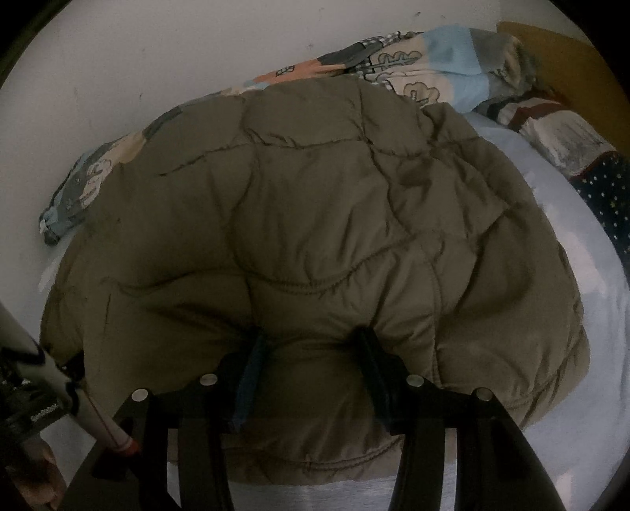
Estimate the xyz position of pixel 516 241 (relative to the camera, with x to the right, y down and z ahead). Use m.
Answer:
(0.131, -0.019, 0.112)

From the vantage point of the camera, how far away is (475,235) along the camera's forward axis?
12.6 cm

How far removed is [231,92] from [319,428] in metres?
0.637

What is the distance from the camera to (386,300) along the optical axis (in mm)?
113

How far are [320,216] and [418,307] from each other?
70 mm

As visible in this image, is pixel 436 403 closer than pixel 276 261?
Yes

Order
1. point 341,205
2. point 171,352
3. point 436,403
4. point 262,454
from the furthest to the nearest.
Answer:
point 341,205 > point 171,352 > point 262,454 > point 436,403

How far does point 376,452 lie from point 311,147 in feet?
0.598

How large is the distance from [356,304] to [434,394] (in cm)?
5.7

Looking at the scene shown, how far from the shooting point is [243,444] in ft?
0.280

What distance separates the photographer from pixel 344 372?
104 millimetres

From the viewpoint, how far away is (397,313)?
0.364 ft

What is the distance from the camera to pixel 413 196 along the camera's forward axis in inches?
5.35

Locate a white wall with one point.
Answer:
[158,59]

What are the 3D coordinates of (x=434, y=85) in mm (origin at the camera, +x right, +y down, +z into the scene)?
(251, -379, 333)

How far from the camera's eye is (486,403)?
55 millimetres

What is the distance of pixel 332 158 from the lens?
14.6 cm

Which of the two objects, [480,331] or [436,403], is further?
[480,331]

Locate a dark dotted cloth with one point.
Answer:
[606, 193]
